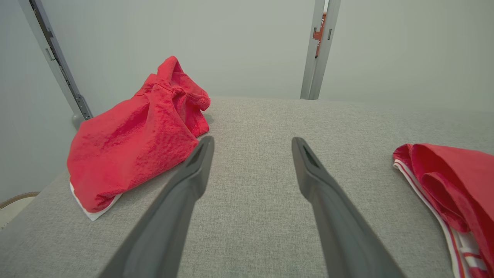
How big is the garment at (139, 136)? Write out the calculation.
True span ≈ 22.6 cm
Opposite edges: (71, 188), (202, 89)
Span in the image = √((202 - 71)² + (188 - 89)²) = 164 px
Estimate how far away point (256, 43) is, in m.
0.678
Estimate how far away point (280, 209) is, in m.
0.207
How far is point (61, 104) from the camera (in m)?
0.585
